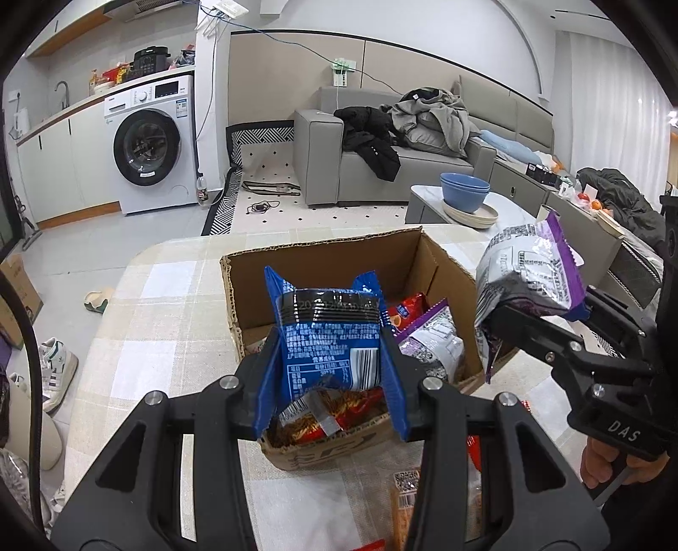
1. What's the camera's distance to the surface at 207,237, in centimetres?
54.1 centimetres
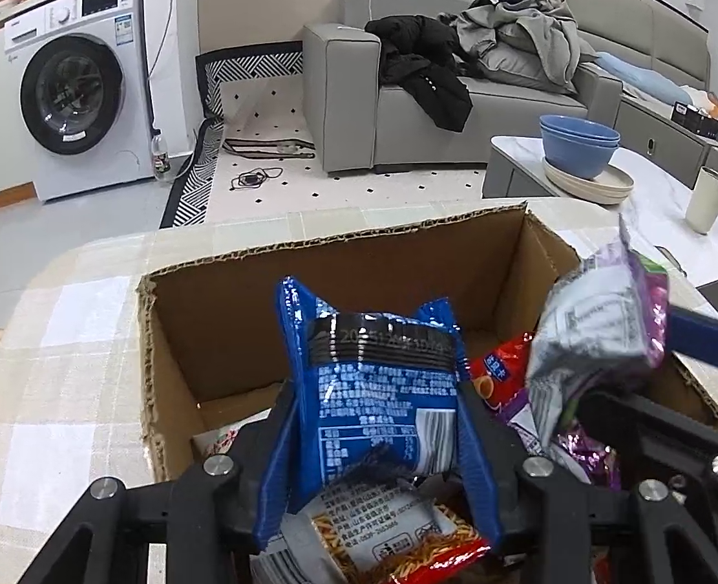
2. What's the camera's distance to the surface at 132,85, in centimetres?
173.6 centimetres
